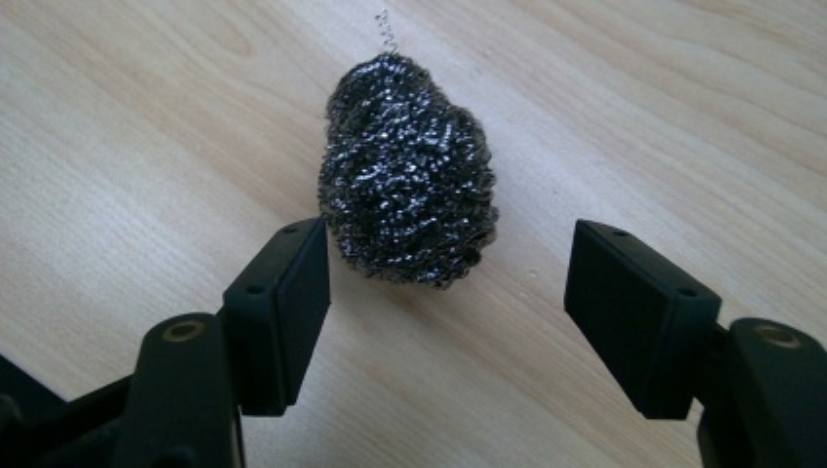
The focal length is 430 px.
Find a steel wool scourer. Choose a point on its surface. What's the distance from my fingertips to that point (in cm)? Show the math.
Where the fingertips would meet: at (446, 258), depth ≈ 11.2 cm
Steel wool scourer: at (408, 170), depth ≈ 10.7 cm
Forward = object depth − fingertip depth = 10.7 − 11.2 = -0.5 cm
Right of the fingertips ≈ -1.0 cm
Down from the fingertips ≈ -2.2 cm
Distance = √(forward² + right² + down²) = √((-0.5)² + (-1.0)² + (-2.2)²) = 2.5 cm
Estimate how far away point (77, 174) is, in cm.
14.8
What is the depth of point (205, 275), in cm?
14.7
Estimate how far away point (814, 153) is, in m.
0.171
